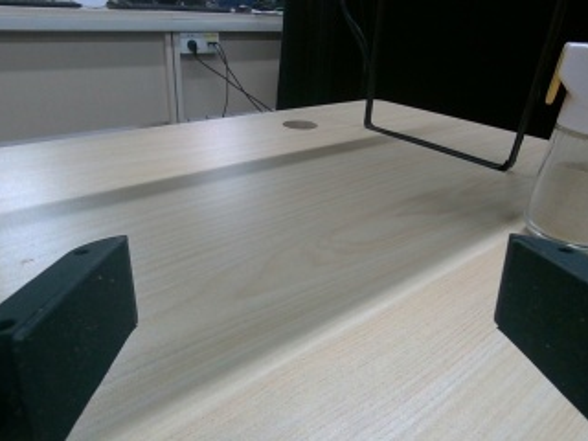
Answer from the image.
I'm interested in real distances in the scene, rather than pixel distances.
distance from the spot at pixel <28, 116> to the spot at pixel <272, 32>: 1.1 m
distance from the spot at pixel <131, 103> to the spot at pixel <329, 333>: 1.6 m
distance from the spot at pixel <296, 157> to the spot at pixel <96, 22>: 1.3 m
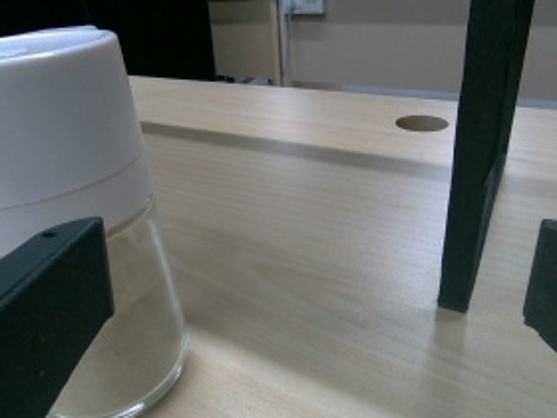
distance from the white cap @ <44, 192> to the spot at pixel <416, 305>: 0.2 m
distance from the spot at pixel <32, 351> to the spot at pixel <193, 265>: 0.2 m
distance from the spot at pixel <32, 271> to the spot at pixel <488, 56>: 0.2 m
